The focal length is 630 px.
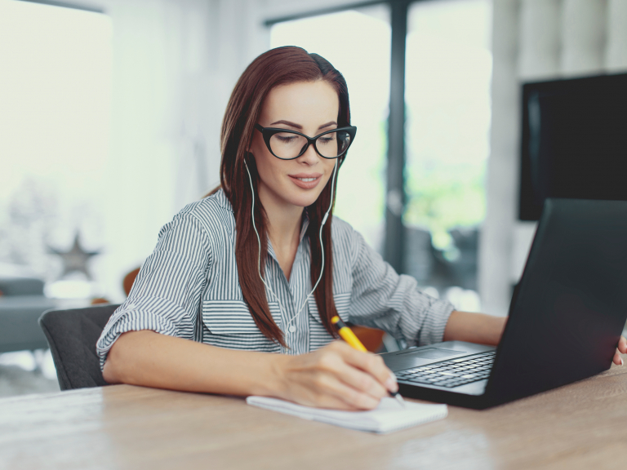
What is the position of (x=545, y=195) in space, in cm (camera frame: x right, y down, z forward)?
(130, -22, 354)

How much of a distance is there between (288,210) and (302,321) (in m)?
0.22

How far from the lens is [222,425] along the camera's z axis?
640 mm

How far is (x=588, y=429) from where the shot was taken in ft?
2.15

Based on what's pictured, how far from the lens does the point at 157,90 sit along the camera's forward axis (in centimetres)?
522

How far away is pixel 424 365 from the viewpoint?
0.91 meters

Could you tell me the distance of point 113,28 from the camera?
5.03 metres

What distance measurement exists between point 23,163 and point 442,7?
10.9 ft

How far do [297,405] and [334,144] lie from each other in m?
0.58

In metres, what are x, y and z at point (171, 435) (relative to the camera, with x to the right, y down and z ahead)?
(-0.14, 0.19, 0.60)

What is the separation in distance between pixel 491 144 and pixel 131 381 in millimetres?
3311

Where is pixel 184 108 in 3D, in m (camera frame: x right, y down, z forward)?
(-1.06, -1.04, 5.17)

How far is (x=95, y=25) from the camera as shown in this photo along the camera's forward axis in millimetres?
5102

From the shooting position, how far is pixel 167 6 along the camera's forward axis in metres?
5.27

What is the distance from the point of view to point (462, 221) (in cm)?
435

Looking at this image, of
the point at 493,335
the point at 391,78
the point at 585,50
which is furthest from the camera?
the point at 391,78

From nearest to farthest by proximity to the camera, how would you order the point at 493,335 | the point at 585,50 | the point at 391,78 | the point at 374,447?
the point at 374,447 < the point at 493,335 < the point at 585,50 < the point at 391,78

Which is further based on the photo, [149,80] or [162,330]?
[149,80]

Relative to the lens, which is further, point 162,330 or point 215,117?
point 215,117

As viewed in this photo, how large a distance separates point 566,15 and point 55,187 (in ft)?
12.6

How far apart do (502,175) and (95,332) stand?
312 centimetres

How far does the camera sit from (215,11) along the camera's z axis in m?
5.55

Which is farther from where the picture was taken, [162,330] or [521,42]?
[521,42]
